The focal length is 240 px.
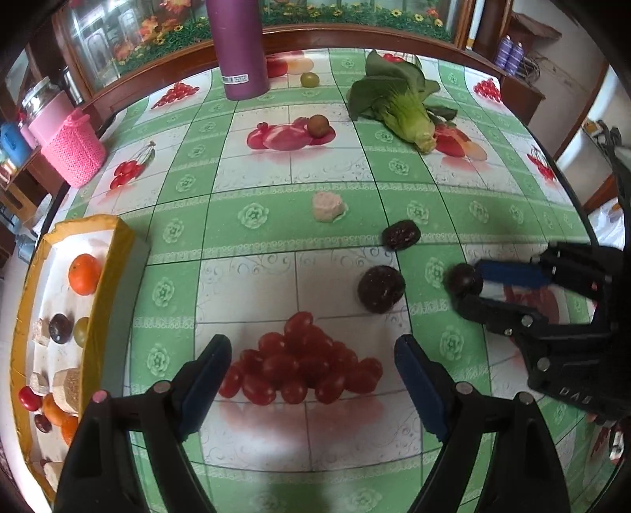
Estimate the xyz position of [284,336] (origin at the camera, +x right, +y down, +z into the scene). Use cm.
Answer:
(-1.6, 3.7, 13.7)

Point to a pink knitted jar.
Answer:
(73, 154)

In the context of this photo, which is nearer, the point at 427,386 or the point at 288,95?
the point at 427,386

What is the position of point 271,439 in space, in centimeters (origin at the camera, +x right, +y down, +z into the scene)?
(-2.3, 9.6, 11.3)

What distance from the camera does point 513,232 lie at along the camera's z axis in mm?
166

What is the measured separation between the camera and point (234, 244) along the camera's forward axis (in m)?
0.162

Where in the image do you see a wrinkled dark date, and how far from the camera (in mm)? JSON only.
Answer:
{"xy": [400, 235], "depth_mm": 144}

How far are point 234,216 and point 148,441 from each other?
0.512 feet

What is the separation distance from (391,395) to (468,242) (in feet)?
0.421

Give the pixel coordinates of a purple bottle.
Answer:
(239,47)

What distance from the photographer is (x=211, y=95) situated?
0.268 m

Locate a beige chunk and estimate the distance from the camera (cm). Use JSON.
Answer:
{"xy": [329, 206], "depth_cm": 15.5}

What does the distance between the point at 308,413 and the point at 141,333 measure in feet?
0.411

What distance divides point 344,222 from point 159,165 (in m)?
0.207

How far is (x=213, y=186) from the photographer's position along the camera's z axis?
18.6 cm

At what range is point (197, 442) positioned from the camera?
11.0 centimetres

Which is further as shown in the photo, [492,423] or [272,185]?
[272,185]

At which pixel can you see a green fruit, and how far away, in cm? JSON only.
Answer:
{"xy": [310, 79], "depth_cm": 24.7}

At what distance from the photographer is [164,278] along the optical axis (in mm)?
154

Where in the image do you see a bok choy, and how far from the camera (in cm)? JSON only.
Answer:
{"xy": [402, 111], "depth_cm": 18.1}

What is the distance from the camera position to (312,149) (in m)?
0.201

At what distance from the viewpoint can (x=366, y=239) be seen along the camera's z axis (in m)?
0.162

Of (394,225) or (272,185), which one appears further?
(272,185)
